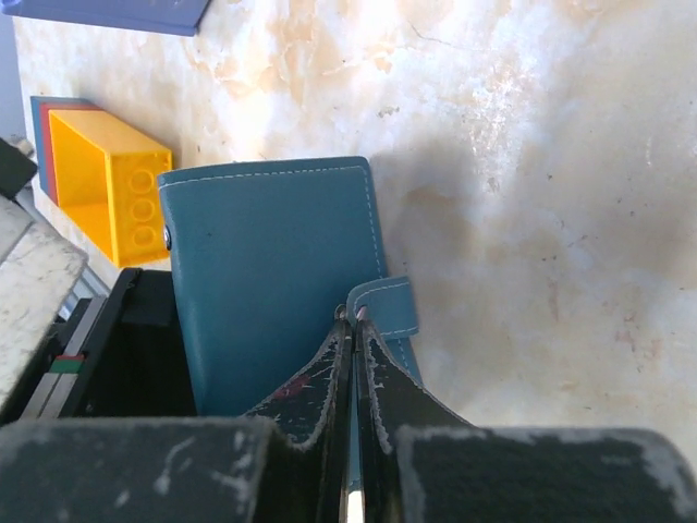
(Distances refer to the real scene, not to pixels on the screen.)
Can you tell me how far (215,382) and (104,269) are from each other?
0.29m

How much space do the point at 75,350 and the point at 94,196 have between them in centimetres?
24.3

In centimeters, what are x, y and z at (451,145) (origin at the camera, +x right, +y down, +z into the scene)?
(3.2, -3.6, 14.5)

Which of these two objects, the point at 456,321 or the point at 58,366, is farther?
the point at 456,321

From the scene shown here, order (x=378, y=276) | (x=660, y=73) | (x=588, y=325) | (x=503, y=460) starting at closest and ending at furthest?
(x=503, y=460) < (x=660, y=73) < (x=588, y=325) < (x=378, y=276)

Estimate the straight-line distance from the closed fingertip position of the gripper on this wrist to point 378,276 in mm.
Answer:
18

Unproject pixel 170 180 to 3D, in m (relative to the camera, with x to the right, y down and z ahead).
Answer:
(-0.047, -0.021, 0.126)

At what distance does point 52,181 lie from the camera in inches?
12.38

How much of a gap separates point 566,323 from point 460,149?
0.197ft

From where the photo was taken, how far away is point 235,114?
0.22 metres

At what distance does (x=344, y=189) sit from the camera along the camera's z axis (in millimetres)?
140

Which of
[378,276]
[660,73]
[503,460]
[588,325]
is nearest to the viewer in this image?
[503,460]

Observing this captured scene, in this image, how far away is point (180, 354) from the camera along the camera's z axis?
0.13m

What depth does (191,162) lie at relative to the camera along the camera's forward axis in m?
0.25

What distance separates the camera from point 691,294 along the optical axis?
109mm

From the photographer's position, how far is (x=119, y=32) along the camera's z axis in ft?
0.91

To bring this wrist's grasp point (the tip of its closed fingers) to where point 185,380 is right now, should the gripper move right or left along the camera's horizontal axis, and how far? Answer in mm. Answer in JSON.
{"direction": "left", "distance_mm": 50}

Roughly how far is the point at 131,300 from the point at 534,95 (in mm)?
123

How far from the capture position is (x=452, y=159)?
0.15 metres

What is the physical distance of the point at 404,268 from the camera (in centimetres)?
16.8

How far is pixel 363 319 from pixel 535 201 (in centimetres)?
6.0

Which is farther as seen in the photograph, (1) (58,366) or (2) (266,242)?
(2) (266,242)

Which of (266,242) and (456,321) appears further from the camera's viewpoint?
(456,321)

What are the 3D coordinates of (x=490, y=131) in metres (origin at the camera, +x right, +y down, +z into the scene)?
(0.041, -0.038, 0.135)

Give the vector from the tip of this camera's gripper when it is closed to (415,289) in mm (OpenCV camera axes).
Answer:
(21, -12, 17)

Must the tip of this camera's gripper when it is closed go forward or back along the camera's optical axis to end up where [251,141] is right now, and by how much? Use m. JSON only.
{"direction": "forward", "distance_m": 0.065}

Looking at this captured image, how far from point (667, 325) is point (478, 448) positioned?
0.11 m
